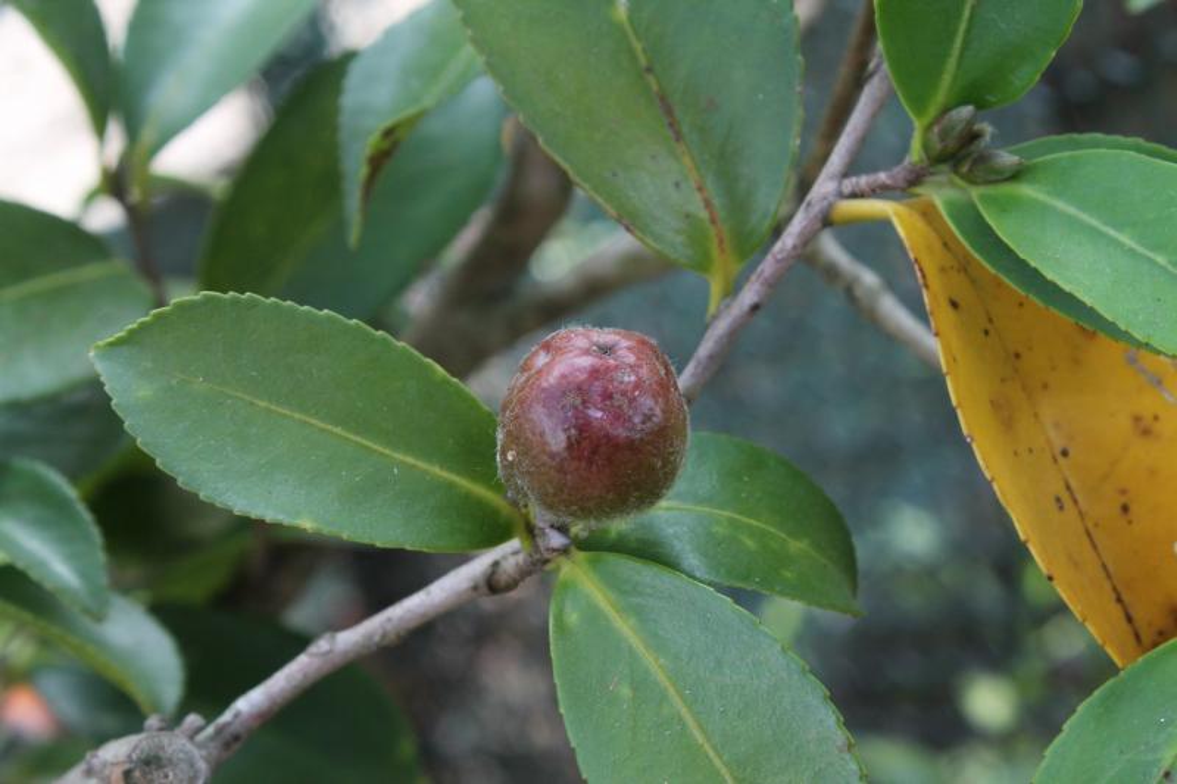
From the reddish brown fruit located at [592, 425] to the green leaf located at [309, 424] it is 4.6 centimetres.
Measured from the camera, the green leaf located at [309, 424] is 30.1 centimetres away.
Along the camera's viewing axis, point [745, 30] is 32.4 centimetres out.
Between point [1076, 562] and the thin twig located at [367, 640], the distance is 11.0 centimetres.
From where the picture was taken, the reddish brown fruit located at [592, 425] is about 28.1 centimetres away.
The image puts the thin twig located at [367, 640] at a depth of 30.7 centimetres.
